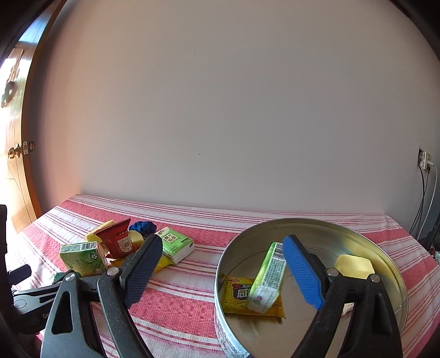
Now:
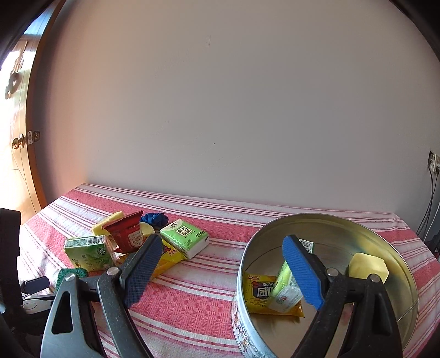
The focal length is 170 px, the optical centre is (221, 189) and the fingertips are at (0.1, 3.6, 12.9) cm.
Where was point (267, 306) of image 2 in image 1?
[246, 307]
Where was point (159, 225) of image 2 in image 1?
[148, 233]
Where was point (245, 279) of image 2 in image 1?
[226, 281]
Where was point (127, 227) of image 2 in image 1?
[116, 233]
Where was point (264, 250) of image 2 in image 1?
[247, 254]
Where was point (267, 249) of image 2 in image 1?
[250, 253]
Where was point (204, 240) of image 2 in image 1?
[189, 246]
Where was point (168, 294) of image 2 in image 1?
[155, 296]
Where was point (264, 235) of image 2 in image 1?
[244, 240]
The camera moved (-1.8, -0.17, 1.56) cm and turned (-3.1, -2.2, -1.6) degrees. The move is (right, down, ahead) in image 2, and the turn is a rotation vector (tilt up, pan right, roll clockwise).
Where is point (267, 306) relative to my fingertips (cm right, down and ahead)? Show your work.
In image 1: (246, 307)
Lens distortion: too large to triangulate
Depth ~ 14.1 cm
Right of the camera ~ 4.8 cm
Down from the camera ~ 12.2 cm
From the fingertips = (right, down, depth) - fingertips = (4.8, 12.2, 14.1) - (0.1, 3.6, 12.9) = (4.7, 8.6, 1.2) cm
Is that point where the fingertips would close? no
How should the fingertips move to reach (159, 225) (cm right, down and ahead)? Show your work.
In image 1: (148, 233)
Lens distortion: small
With the camera's turn undone = (148, 233) rotated by (3.1, 2.2, 1.6) degrees = (155, 221)
Disparity in x = 155 - 159 = -4 px, too small to triangulate
Depth ~ 28.1 cm
Right of the camera ~ -10.9 cm
Down from the camera ~ 6.4 cm
From the fingertips = (right, down, depth) - fingertips = (-10.9, 6.4, 28.1) - (0.1, 3.6, 12.9) = (-11.0, 2.8, 15.2) cm
Is that point where the fingertips would close? no
